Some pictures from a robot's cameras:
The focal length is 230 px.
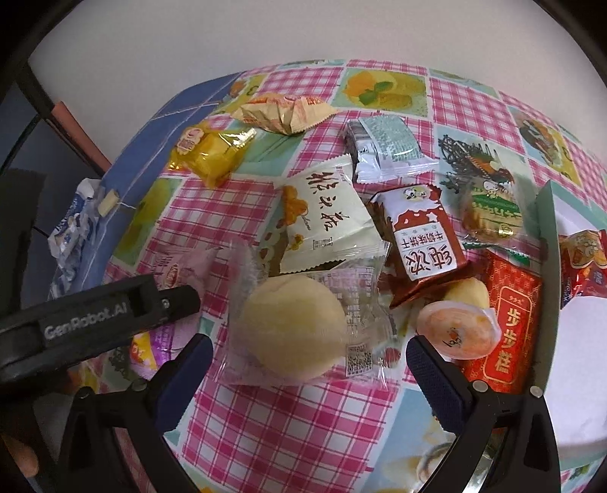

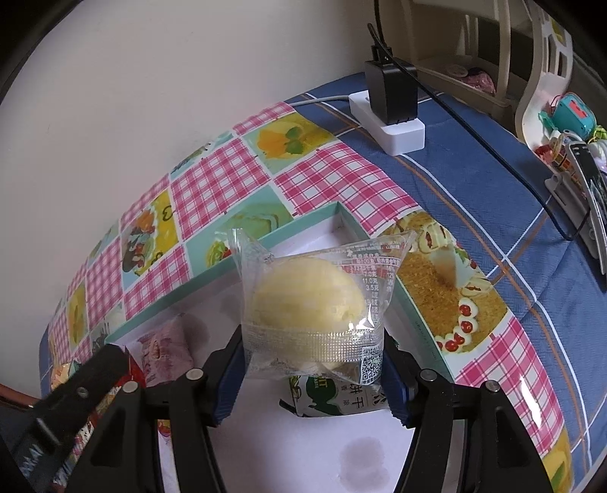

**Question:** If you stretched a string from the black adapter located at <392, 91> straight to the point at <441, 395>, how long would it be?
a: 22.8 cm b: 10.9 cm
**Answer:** a

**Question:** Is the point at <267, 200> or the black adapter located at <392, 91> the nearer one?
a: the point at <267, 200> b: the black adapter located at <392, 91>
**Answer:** b

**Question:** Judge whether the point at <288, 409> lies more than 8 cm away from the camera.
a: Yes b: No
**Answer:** a

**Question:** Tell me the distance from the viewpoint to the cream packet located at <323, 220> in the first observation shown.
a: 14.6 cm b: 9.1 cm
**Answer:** a

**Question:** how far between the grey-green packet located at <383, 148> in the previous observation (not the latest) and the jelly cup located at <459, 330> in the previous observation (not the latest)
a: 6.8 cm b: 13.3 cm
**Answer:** b

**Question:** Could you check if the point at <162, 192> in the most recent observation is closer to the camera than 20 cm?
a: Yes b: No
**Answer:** b

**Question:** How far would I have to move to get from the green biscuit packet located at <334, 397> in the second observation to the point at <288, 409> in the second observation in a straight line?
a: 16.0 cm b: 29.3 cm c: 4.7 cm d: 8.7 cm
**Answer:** c

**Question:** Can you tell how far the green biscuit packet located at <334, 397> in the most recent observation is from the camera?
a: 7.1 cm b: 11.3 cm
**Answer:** b

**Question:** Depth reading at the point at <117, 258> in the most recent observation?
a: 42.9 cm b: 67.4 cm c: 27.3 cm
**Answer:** c

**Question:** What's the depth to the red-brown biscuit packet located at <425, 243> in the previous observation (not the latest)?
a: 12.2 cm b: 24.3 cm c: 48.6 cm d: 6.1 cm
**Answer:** a

